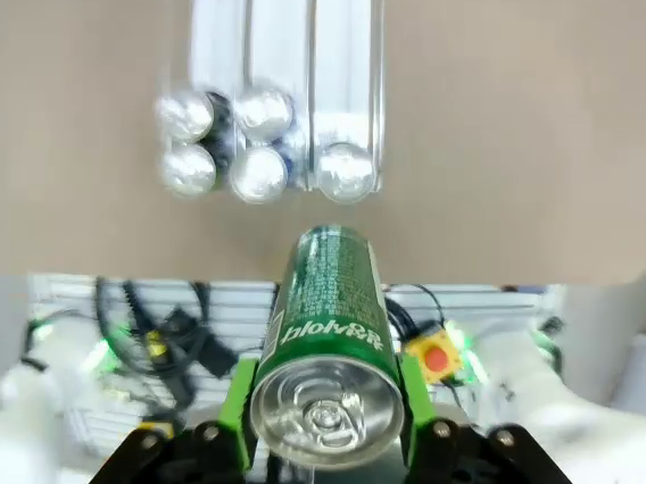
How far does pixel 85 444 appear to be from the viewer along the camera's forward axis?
807 mm

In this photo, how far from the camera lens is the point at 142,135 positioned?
48.4 cm

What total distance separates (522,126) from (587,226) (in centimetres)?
18.2

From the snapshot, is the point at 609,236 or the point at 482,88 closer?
the point at 482,88

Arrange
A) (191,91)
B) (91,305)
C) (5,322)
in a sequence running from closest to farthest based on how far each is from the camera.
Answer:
(191,91)
(91,305)
(5,322)

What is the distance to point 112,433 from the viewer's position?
0.78 meters

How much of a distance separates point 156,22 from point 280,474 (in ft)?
2.21

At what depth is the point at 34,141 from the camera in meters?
0.48

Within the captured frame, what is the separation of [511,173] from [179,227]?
1.437 ft

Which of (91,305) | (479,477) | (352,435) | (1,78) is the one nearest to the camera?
(479,477)

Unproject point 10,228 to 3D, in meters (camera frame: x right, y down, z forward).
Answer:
(-0.491, -0.022, 0.518)

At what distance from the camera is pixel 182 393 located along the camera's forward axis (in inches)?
28.32

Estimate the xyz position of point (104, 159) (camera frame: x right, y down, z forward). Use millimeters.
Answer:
(-292, -110, 491)

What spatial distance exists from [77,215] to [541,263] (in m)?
0.66

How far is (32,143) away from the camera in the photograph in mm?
483

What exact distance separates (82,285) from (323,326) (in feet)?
2.38

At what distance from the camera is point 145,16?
0.44 metres

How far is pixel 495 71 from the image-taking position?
0.46m

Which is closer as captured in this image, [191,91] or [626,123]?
[191,91]

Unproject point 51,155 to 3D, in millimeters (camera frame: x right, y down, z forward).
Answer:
(-384, -124, 488)

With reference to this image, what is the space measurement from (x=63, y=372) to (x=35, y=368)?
57mm

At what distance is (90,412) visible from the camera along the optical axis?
2.516ft
